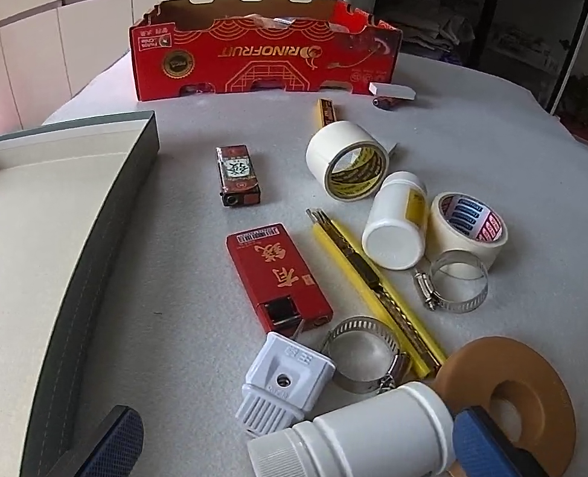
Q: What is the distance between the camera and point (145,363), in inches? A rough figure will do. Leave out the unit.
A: 6
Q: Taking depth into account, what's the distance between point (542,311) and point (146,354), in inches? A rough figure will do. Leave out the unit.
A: 9
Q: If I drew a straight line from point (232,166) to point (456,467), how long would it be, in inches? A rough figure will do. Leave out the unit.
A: 9
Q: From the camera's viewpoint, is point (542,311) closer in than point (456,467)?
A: Nope
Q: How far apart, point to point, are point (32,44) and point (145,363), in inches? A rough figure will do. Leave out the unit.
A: 56
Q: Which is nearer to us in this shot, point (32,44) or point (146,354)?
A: point (146,354)
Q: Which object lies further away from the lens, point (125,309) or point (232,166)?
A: point (232,166)
